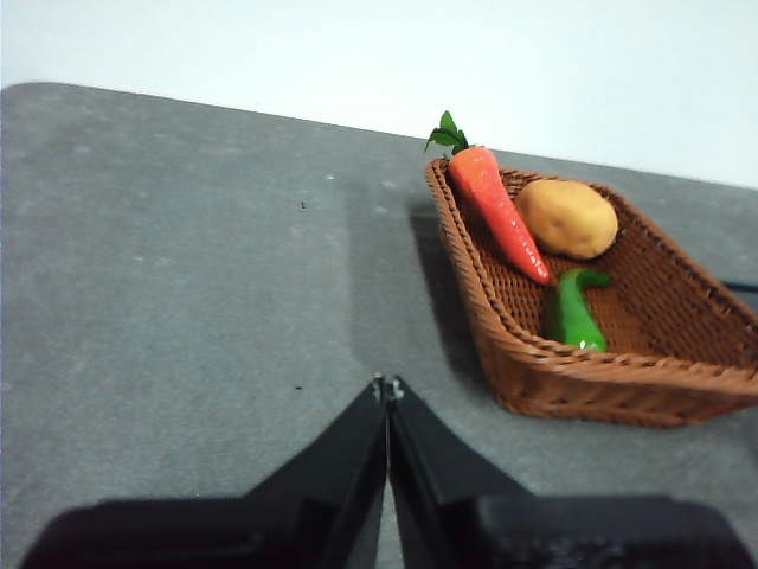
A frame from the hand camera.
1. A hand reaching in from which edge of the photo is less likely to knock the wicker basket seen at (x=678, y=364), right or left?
Left
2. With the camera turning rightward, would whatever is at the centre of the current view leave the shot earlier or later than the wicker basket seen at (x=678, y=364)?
Earlier
